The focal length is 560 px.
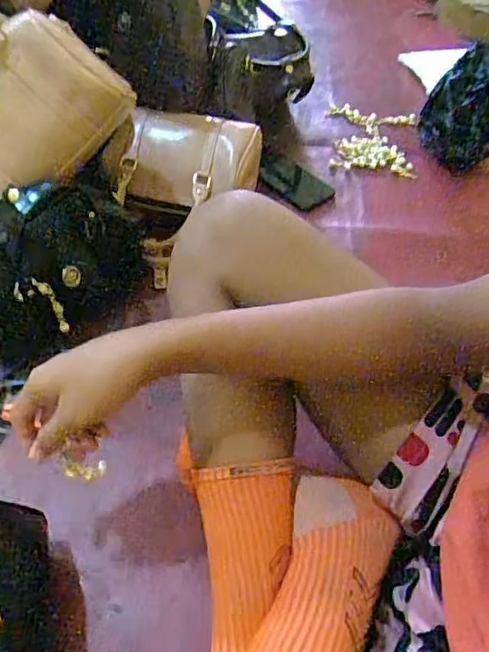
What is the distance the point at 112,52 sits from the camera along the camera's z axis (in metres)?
0.888

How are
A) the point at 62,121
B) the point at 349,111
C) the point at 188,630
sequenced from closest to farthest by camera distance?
the point at 188,630
the point at 62,121
the point at 349,111

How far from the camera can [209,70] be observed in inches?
37.67

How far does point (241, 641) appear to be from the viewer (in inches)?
17.81

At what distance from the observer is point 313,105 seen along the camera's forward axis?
3.743ft

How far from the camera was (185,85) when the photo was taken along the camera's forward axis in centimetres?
96.5

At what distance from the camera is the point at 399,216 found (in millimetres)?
984

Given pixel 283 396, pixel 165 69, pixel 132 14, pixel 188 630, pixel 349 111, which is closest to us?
pixel 283 396

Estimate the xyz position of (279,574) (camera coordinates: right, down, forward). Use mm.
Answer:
(30, 208, 463)

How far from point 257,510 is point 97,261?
0.397 m

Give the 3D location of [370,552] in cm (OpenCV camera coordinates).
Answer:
(10.8, 19.6, 47.6)

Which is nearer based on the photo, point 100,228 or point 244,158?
point 100,228

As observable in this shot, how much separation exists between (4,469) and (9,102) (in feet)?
1.312

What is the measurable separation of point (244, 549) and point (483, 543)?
0.636 ft

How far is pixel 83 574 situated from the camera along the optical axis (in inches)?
21.19

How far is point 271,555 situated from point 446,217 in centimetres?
72.7

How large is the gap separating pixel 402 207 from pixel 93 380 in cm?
74.3

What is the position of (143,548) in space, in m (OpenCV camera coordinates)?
(-0.103, 0.227, 0.567)

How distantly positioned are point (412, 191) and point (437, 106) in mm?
182

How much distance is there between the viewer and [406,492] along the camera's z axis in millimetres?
480

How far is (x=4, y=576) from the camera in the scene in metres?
0.450

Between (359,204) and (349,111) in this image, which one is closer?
(359,204)

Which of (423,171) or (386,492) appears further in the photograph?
(423,171)
